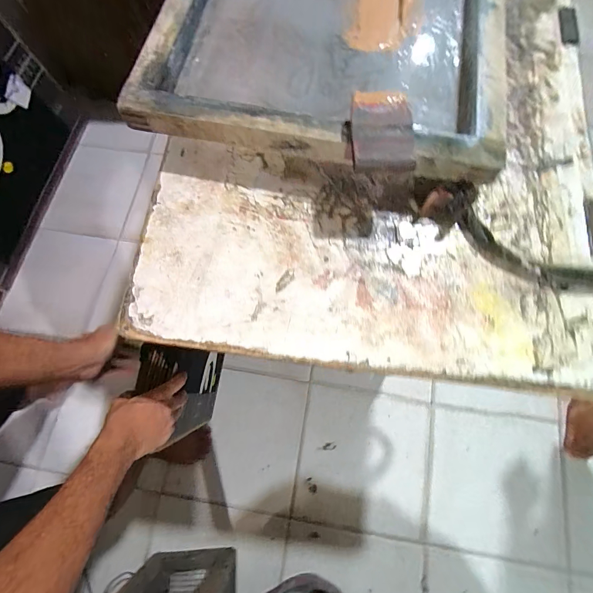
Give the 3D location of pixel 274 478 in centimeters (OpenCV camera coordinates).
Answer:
(-6.9, 57.2, 103.8)

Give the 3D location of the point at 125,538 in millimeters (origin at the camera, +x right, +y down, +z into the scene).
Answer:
(-501, 710, 971)

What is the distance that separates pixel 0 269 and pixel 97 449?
113.3 cm

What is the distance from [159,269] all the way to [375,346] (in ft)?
0.930

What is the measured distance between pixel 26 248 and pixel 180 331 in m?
1.241

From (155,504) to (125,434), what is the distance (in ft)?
2.526

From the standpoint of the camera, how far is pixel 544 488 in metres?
1.009

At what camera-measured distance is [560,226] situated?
1.430ft

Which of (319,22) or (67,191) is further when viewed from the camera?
(67,191)

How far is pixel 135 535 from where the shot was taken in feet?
3.211

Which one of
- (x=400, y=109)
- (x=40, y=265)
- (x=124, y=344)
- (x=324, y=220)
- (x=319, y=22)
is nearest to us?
(x=400, y=109)

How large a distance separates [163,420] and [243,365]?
0.638m

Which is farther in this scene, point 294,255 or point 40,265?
point 40,265

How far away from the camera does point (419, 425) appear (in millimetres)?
1054

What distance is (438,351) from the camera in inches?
15.30

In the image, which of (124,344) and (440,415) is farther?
(440,415)

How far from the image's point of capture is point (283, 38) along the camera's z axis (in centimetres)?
49.4

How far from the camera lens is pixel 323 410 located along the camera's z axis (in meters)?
1.089

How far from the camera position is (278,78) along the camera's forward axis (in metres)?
0.467

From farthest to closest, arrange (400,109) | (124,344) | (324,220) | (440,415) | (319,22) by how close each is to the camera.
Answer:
(440,415) > (124,344) > (319,22) > (324,220) > (400,109)

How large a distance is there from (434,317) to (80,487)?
17.28 inches

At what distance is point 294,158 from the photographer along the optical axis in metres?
0.465

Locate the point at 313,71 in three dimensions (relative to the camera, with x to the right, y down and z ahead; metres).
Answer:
(0.025, -0.321, 0.473)
